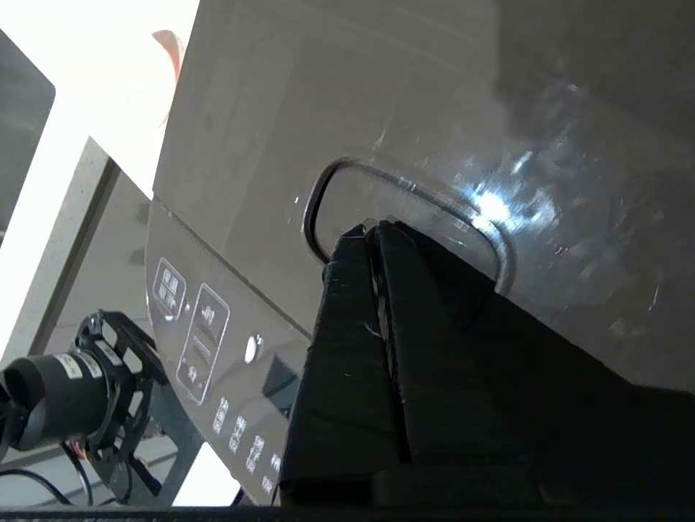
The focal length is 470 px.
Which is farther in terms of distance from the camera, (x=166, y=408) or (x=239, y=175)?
(x=166, y=408)

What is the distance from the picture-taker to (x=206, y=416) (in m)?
0.19

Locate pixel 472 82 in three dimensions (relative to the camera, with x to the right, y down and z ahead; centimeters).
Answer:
(3.3, -4.7, 12.3)

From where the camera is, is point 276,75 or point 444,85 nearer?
point 444,85

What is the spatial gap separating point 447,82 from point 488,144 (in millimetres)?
23

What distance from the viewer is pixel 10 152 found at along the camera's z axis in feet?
3.26

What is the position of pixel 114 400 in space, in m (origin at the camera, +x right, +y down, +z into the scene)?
(-0.245, 0.146, 0.478)

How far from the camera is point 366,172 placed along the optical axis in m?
0.15

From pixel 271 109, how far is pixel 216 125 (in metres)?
0.03

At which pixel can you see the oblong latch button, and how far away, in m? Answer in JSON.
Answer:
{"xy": [412, 210], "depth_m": 0.135}

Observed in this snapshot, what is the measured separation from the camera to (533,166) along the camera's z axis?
0.11 metres

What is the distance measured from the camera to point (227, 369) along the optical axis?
18.3 cm

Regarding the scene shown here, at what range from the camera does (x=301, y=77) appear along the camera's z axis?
16.4 centimetres

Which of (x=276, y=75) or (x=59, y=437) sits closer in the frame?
(x=276, y=75)

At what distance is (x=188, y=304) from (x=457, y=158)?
130 mm

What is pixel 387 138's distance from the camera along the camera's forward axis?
0.469 feet

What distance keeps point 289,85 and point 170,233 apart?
0.288 feet

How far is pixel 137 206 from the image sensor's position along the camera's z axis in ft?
2.36
